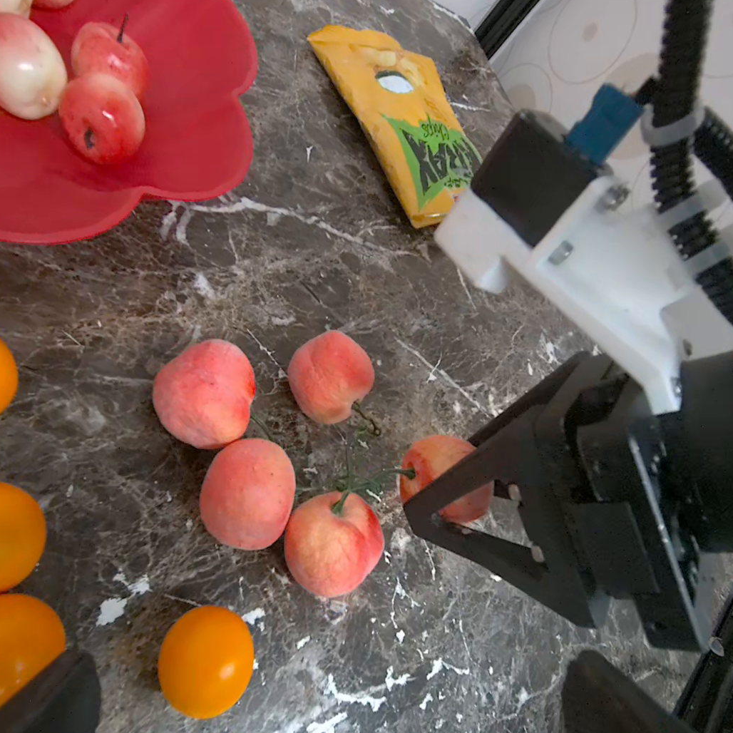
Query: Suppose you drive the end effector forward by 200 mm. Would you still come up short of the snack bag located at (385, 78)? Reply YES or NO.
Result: YES
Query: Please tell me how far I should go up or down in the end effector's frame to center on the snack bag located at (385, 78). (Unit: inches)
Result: Up 5.4 in
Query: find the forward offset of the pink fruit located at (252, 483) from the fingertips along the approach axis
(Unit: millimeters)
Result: 86 mm
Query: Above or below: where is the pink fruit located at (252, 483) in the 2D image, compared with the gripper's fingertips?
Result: Above
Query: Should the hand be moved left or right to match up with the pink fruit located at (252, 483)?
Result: Left
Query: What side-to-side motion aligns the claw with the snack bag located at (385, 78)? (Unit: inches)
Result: Right 1.9 in
